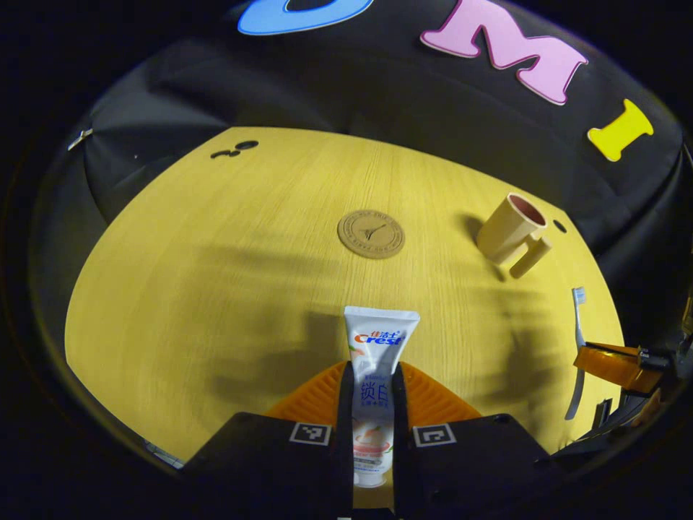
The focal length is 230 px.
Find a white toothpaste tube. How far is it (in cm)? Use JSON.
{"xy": [377, 347], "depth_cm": 12.3}
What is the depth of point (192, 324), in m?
0.17
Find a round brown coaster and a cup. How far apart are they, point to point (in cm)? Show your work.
Round brown coaster: pixel (371, 233), depth ≈ 30.3 cm
Cup: pixel (514, 231), depth ≈ 27.7 cm
Difference across the image ≈ 19.7 cm
Depth difference = 30.3 − 27.7 = 2.6 cm
Total distance = √(difference across the image² + depth difference²) = √(19.7² + 2.6²) = 19.9 cm
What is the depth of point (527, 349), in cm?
24.4
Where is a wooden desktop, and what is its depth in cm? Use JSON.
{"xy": [218, 274], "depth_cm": 20.8}
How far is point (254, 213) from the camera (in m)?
0.28
